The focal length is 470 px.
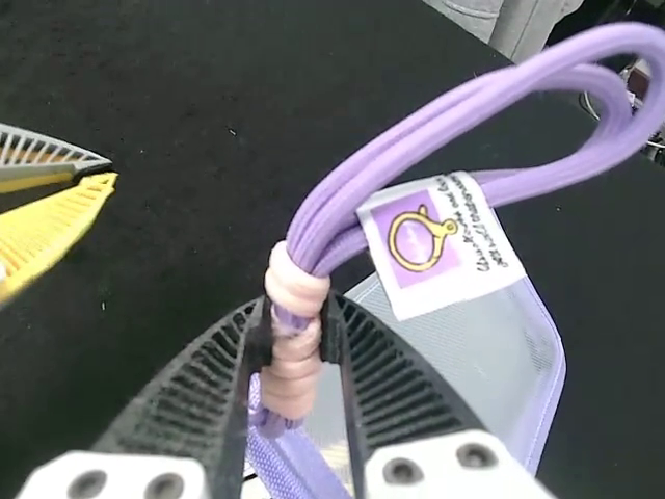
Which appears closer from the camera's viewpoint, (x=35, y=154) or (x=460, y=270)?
(x=460, y=270)

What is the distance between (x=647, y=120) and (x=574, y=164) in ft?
0.06

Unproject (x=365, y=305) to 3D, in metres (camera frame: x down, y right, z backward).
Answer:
(0.037, 0.024, -0.297)

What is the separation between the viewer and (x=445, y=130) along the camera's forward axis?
0.10 meters

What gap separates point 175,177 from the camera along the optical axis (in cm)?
30.7

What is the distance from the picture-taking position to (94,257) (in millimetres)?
273

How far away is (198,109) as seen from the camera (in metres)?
0.33

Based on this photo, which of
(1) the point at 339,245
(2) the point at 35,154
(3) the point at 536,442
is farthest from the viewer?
(3) the point at 536,442

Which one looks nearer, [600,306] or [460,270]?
[460,270]

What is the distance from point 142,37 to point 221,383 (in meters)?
0.33

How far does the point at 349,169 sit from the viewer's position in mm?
110

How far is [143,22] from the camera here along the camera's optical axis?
1.159 feet

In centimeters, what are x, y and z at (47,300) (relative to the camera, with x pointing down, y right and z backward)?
(3.0, -15.3, -25.8)

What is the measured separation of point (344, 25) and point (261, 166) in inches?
6.47

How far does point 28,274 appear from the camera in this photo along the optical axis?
0.15 m

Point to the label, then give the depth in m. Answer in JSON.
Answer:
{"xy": [436, 243], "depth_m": 0.108}

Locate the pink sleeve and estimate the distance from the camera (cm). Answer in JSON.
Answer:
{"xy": [294, 379], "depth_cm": 13.3}

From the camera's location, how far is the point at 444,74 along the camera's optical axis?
1.323ft

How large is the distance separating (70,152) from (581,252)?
34.1cm
